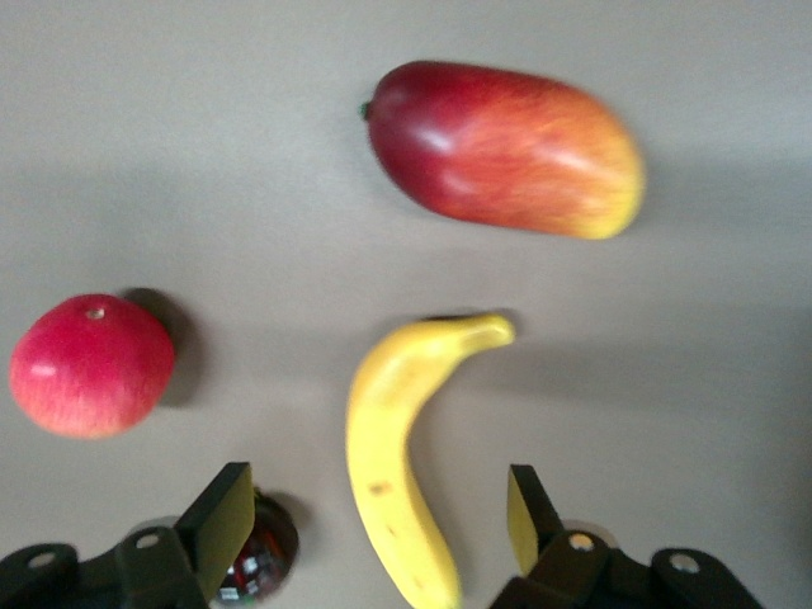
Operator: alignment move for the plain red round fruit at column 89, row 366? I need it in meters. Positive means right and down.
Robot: -0.152, -0.026
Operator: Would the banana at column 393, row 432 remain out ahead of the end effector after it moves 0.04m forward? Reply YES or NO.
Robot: YES
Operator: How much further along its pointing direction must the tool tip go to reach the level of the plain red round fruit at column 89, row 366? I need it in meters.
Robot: 0.085
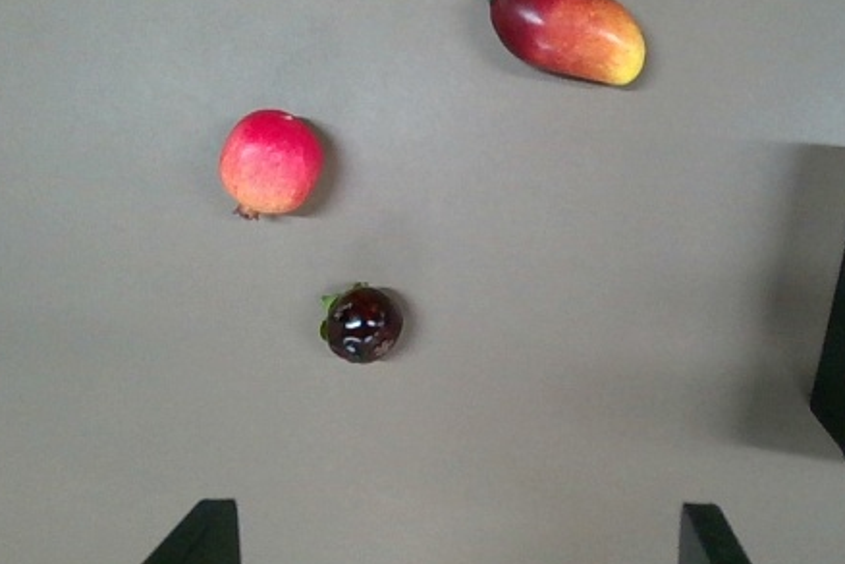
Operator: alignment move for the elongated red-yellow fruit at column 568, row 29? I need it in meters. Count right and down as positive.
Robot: +0.054, -0.193
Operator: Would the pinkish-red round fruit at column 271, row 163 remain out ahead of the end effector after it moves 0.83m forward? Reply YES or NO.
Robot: NO
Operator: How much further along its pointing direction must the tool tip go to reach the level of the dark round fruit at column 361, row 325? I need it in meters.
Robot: 0.410
